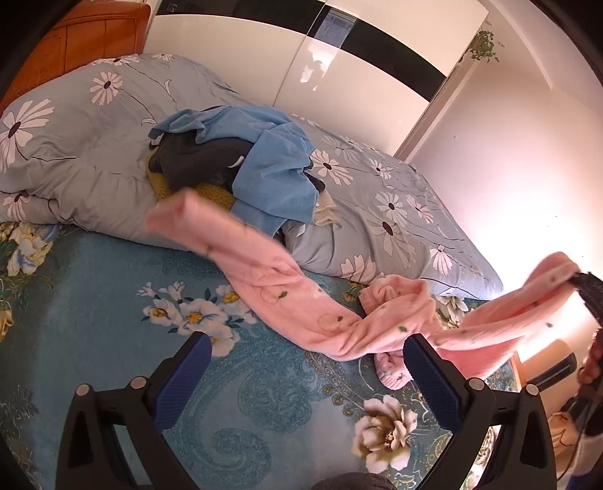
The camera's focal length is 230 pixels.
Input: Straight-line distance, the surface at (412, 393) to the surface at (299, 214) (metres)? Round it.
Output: Approximately 0.46 metres.
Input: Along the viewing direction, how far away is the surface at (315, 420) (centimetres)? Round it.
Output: It's roughly 33 centimetres from the lens.
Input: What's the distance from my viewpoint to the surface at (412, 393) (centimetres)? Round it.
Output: That's 42 centimetres.
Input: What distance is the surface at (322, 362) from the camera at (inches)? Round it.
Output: 16 inches.
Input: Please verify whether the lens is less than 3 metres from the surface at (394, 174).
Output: yes
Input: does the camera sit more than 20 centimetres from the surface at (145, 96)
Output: yes
